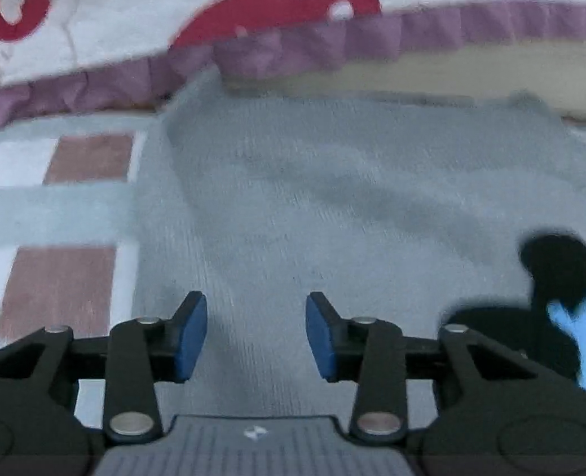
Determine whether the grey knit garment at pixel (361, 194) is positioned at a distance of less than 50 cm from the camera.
Yes

